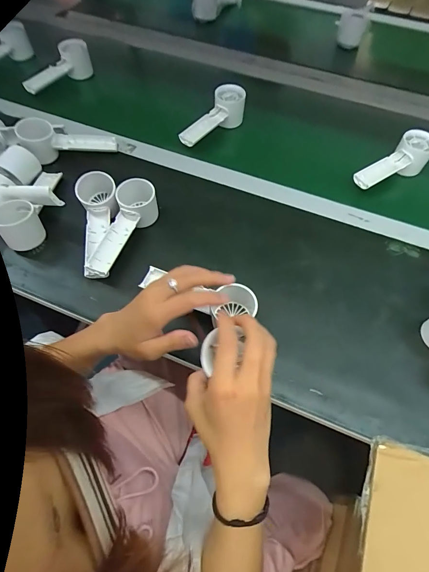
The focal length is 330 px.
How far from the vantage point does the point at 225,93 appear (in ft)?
1.964

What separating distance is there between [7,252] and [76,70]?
433 mm

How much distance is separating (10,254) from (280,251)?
1.286 feet

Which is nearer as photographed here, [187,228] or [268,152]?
[187,228]

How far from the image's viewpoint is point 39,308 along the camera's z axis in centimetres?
46.6

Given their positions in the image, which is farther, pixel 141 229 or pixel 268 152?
pixel 268 152

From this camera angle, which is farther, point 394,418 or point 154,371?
point 154,371

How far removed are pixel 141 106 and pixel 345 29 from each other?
518 mm

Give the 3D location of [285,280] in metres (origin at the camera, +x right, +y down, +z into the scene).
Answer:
(0.104, -0.008, 0.481)

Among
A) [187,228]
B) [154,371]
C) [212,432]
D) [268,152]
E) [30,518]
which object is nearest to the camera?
[30,518]

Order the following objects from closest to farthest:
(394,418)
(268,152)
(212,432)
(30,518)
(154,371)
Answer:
(30,518), (212,432), (394,418), (154,371), (268,152)

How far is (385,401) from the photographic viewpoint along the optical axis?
41.0 centimetres

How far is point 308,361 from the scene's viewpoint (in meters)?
0.430

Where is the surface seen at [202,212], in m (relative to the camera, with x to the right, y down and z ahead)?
(-0.020, -0.122, 0.545)

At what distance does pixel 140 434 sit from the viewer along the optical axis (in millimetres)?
534

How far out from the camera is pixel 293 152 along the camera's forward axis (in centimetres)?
64.7

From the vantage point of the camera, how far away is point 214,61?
0.767m

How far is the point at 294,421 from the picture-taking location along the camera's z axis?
30.43 inches

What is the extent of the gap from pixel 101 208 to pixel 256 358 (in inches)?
13.27

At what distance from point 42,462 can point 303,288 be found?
1.196 feet

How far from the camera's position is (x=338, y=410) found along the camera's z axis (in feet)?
1.323

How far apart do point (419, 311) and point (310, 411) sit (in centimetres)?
20.9

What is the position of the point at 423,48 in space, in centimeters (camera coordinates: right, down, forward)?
(56.4, -64.0, 87.5)
